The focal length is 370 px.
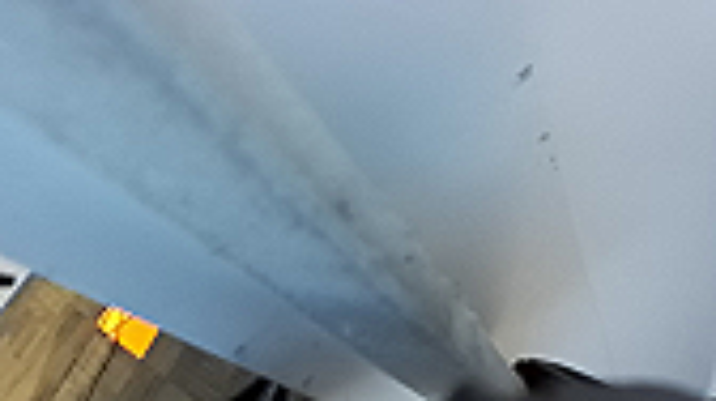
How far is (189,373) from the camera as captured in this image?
1508mm

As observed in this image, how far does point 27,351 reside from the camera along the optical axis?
2.31m

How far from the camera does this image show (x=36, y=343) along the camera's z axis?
7.642ft

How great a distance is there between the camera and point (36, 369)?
84.11 inches

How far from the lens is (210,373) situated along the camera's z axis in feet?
4.74

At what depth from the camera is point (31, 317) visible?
258.7cm

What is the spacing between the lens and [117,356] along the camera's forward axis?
1828 mm

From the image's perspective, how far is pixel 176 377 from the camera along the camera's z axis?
1529mm
